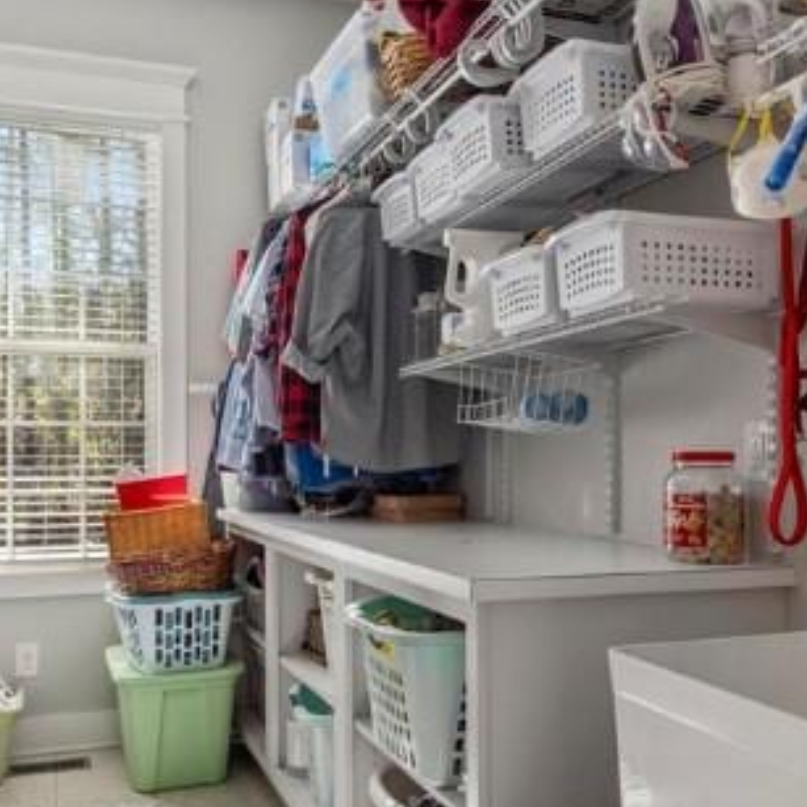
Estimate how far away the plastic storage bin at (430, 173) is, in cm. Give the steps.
Edges: (433, 138), (445, 214)
Real span ≈ 17.4 cm
Span in the image = sqrt((445 - 433)^2 + (214 - 138)^2) = 77 px
Focal length ≈ 990 px
Depth = focal length * real span / span in the image = 990 * 17.4 / 77 = 223.7 cm
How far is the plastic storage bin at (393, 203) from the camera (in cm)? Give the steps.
Edges: (389, 177), (405, 243)
Real span ≈ 17.3 cm
Span in the image = sqrt((405 - 389)^2 + (243 - 177)^2) = 68 px
Depth = focal length * real span / span in the image = 990 * 17.3 / 68 = 251.9 cm
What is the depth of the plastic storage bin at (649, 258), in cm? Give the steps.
Edges: (553, 266), (777, 256)
Real span ≈ 35.2 cm
Span in the image = sqrt((777 - 553)^2 + (266 - 256)^2) = 224 px
Depth = focal length * real span / span in the image = 990 * 35.2 / 224 = 155.6 cm
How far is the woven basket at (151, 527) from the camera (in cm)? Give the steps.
Edges: (105, 537), (210, 527)
Real span ≈ 34.1 cm
Span in the image = sqrt((210 - 105)^2 + (537 - 527)^2) = 105 px
Depth = focal length * real span / span in the image = 990 * 34.1 / 105 = 321.5 cm
